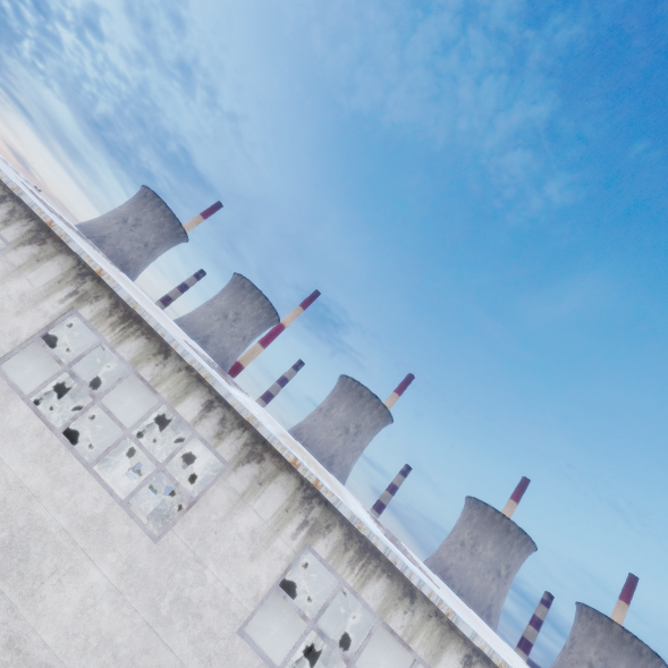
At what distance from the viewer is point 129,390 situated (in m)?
23.9

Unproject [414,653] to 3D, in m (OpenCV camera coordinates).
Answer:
(1.72, 6.84, 7.84)

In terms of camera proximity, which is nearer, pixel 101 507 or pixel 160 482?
pixel 101 507

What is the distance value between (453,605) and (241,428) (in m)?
6.82

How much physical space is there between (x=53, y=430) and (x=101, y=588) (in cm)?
345

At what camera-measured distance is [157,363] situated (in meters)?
8.96

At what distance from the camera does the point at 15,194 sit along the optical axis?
32.4ft

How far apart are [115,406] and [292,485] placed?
1983 cm

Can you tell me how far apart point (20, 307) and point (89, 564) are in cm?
611

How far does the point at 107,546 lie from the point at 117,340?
4488mm

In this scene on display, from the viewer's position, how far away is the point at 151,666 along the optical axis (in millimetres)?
7105

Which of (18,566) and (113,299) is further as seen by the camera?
(113,299)

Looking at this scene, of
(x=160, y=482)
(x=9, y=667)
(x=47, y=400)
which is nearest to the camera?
(x=9, y=667)

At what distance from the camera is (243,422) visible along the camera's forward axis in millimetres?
8811

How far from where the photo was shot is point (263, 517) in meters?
8.21

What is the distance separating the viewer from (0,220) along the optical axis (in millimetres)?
9565

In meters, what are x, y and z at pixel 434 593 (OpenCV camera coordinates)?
(2.16, 5.58, 7.85)

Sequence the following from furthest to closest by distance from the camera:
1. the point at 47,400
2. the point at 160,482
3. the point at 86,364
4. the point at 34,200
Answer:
the point at 160,482, the point at 86,364, the point at 47,400, the point at 34,200

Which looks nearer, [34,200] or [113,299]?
[113,299]

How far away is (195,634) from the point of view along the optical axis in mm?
7357

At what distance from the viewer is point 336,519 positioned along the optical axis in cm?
841

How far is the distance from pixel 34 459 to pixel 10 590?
2386 mm

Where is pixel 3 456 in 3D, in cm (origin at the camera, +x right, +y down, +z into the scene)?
(-706, 262, 787)
